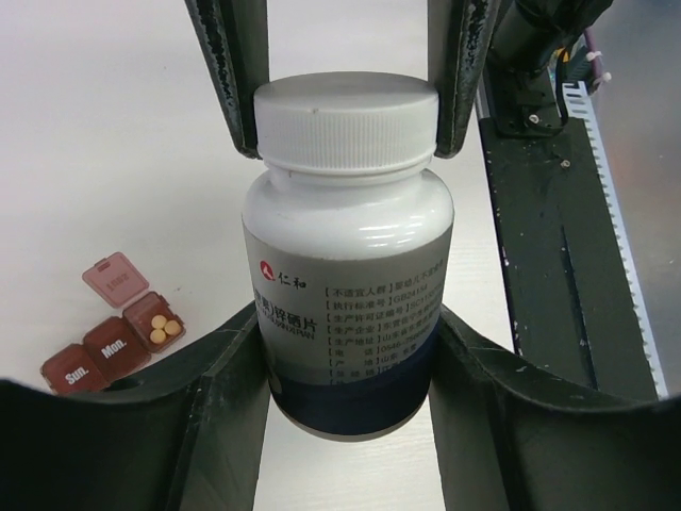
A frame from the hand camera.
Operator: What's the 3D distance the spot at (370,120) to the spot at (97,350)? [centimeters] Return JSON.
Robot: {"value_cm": 27.6}
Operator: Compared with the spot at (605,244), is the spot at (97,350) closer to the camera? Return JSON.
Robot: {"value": true}
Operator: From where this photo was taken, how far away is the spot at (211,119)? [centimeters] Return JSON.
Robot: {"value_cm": 36.9}
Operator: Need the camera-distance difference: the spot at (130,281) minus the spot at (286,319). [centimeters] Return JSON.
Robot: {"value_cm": 18.6}
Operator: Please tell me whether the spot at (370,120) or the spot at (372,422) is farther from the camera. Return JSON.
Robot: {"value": "spot at (372,422)"}
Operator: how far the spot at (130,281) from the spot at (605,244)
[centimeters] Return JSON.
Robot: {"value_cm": 40.4}
